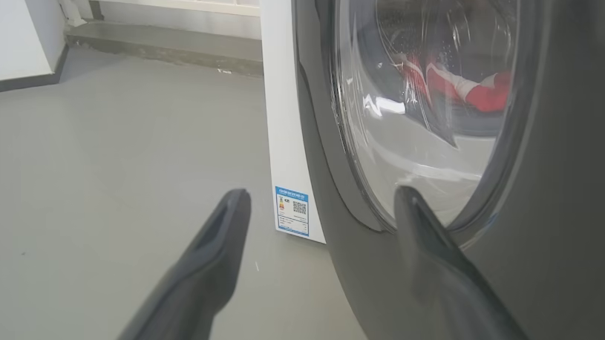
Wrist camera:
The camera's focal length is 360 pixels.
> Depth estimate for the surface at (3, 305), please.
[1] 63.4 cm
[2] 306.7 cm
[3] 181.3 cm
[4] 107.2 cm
1
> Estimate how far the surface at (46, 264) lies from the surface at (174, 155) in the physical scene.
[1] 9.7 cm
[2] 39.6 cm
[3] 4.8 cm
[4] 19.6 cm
2
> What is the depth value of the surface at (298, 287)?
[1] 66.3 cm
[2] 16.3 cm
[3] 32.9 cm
1
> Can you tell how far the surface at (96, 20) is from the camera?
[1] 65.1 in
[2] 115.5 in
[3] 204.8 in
1
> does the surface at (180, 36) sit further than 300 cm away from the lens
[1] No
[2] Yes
1
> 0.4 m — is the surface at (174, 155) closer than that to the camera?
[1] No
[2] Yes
1
